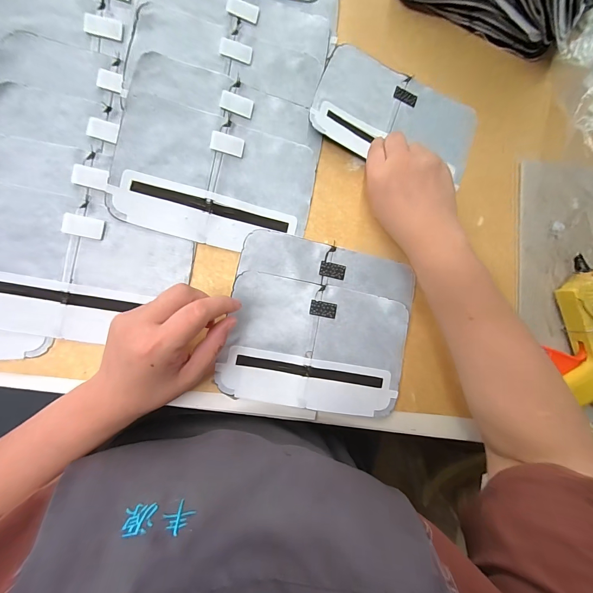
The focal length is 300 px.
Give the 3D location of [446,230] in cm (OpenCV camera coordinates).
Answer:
(13.5, -6.0, 27.3)

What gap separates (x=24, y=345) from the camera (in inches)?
10.91

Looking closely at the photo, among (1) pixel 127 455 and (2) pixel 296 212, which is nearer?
(1) pixel 127 455

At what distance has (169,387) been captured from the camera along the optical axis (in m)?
0.240

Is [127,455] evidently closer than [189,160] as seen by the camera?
Yes

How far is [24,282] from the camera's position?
0.276m

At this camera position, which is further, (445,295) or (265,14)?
(265,14)

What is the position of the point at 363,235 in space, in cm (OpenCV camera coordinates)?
(7.6, -6.9, 34.1)

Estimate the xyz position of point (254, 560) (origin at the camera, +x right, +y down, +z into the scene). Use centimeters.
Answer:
(-2.4, 14.8, 17.0)

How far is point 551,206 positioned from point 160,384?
48.0 cm

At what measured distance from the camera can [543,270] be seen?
14.64 inches

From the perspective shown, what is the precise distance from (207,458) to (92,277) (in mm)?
201

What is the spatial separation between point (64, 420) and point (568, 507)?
37.4cm

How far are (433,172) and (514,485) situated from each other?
10.54 inches

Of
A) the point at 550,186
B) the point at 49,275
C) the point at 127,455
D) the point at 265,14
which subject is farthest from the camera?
the point at 550,186

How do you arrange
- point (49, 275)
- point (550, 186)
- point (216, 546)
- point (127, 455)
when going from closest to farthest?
point (216, 546) < point (127, 455) < point (49, 275) < point (550, 186)

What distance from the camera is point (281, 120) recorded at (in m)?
0.329

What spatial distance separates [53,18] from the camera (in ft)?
0.963

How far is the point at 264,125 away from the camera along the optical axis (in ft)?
1.066

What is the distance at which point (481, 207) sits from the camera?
1.202 ft

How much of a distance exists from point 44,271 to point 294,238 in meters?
0.237

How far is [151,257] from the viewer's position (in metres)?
0.301

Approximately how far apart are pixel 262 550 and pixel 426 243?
25.8 cm
